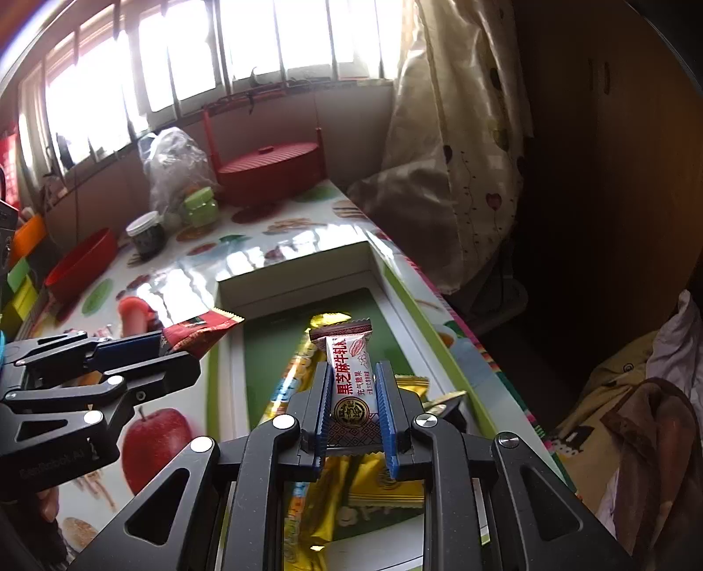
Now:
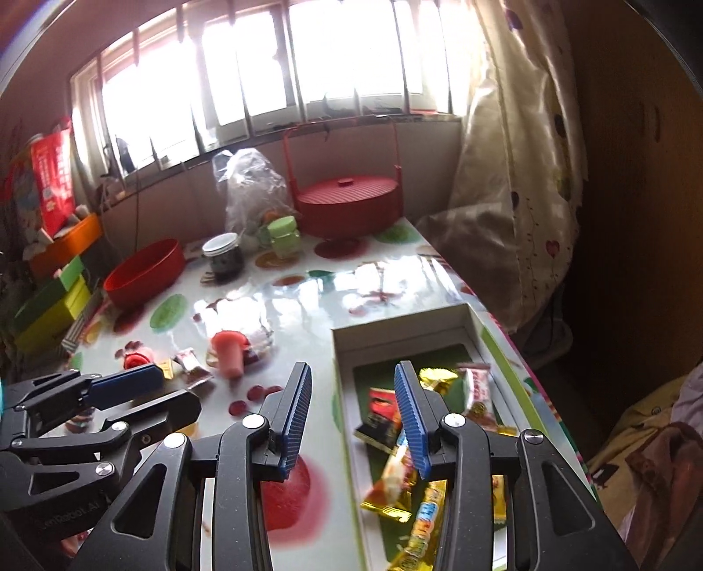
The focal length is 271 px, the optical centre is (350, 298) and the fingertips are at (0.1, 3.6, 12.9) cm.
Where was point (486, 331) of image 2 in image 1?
[389, 269]
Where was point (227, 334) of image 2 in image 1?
[130, 302]
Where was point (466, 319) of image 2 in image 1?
[371, 260]
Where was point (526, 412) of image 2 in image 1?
[440, 357]
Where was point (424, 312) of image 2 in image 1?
[317, 253]
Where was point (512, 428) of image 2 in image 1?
[425, 379]
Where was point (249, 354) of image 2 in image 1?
[154, 322]
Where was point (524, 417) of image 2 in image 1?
[438, 363]
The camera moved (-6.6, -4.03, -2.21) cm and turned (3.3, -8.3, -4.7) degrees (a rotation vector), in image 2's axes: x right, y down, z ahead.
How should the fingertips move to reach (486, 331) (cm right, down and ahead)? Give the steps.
Same point in image 1: (389, 269)
Lens distortion: too large to triangulate
Estimated depth ≈ 23.0 cm
Right of the camera ≈ 12.8 cm
Down from the camera ≈ 3.1 cm
From the fingertips = (right, down, depth) - fingertips = (12.8, 3.1, 23.0) - (0.1, 3.6, 12.9) = (12.7, -0.5, 10.1) cm
Between the fingers? no
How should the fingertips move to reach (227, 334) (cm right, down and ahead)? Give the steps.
Same point in image 1: (130, 302)
Lens distortion: too large to triangulate
Estimated depth ≈ 26.9 cm
Right of the camera ≈ -13.2 cm
Down from the camera ≈ 3.9 cm
From the fingertips = (right, down, depth) - fingertips = (-13.2, 3.9, 26.9) - (0.1, 3.6, 12.9) = (-13.3, 0.3, 14.0) cm
Between the fingers? no
